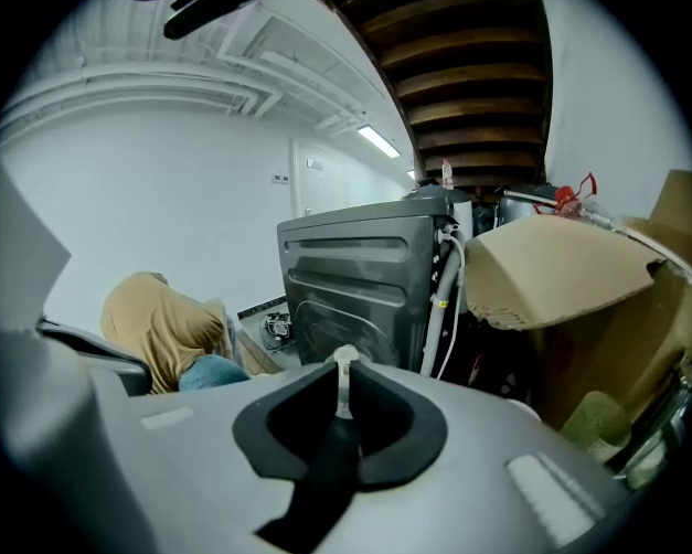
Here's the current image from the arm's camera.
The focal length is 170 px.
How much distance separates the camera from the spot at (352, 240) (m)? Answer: Around 0.366 m.
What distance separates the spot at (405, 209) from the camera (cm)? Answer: It's 27.4 cm away.
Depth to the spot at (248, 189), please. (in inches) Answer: Estimated at 59.4 in.
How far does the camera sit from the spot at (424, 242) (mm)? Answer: I'd estimate 271 mm.
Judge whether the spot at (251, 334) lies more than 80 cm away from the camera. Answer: yep
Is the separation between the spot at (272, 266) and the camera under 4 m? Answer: yep
